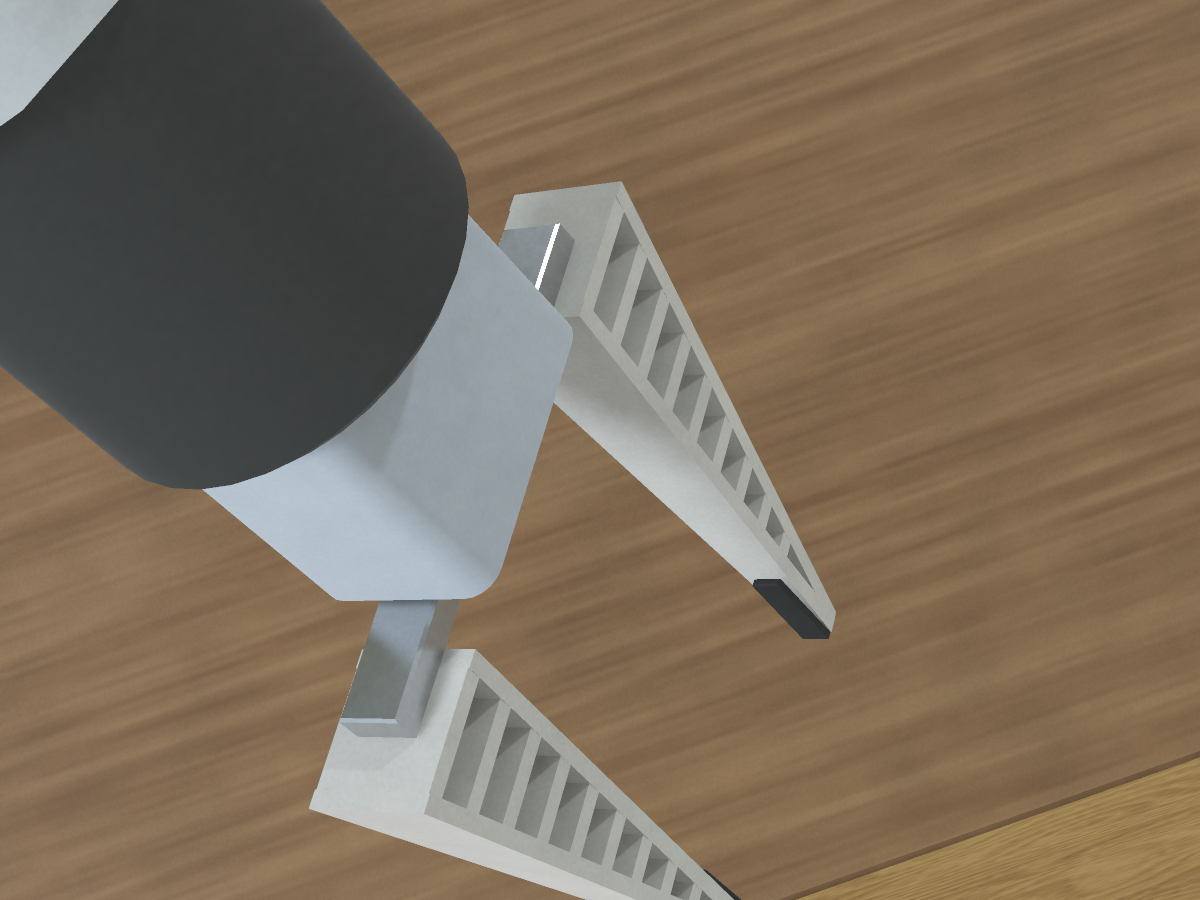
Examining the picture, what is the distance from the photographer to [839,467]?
780mm

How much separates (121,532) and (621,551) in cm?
15.5

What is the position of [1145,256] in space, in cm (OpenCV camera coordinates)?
(17.1, -6.1, 78.9)

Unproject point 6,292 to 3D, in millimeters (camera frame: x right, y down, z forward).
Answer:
(-75, -20, 316)

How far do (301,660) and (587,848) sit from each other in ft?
1.19

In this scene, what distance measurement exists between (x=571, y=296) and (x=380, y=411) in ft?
0.22

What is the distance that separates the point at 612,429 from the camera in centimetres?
44.4

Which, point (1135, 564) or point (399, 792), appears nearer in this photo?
point (399, 792)

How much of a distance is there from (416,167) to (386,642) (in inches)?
3.18

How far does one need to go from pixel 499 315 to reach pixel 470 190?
41.3 centimetres

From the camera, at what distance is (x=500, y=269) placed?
0.39 metres

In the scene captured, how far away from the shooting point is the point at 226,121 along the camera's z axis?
31.3 centimetres

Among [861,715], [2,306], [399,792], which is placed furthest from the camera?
[861,715]

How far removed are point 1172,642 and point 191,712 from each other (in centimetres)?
30.2

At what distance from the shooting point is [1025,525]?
77.8 centimetres

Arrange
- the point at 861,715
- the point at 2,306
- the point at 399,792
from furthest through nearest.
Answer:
the point at 861,715 > the point at 399,792 > the point at 2,306

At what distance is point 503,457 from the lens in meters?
0.38

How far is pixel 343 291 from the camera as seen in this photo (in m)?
0.33

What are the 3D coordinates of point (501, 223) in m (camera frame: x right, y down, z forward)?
(-0.031, -0.071, 0.791)

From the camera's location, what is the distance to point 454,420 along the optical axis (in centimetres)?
37.4

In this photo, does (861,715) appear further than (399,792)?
Yes

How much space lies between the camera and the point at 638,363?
0.43 metres
